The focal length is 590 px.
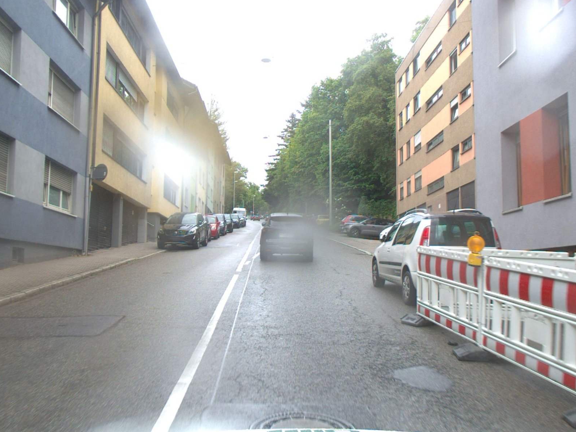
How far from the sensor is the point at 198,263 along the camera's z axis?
18.6m

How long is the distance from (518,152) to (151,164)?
2194cm

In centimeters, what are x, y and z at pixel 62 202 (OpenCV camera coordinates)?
(-732, -43, 1898)

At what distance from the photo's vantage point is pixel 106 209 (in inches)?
989

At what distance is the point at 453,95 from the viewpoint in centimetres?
3401

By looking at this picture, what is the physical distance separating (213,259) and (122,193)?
25.2 feet

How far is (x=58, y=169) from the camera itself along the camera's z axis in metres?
18.5

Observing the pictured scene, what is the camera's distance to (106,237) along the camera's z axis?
25.1 meters

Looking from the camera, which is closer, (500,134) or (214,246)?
(500,134)

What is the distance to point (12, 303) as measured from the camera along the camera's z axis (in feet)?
33.8

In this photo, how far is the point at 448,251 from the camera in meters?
8.52

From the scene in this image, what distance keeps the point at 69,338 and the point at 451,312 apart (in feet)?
16.0

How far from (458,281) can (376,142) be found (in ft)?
180

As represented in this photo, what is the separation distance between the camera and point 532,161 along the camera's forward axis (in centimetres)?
1222

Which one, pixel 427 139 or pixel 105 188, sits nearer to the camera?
pixel 105 188

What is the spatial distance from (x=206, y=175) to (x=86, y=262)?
1699 inches

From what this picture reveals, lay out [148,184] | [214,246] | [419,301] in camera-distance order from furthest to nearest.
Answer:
[148,184], [214,246], [419,301]

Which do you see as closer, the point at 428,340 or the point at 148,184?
the point at 428,340

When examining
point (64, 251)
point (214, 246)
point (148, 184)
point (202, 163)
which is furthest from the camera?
point (202, 163)

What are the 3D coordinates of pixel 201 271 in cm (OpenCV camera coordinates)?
(-234, 143, 1579)

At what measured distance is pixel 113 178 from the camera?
2415cm

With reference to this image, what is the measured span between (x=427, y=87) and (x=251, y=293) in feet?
103

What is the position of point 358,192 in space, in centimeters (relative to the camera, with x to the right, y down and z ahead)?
(676, -216, 5655)
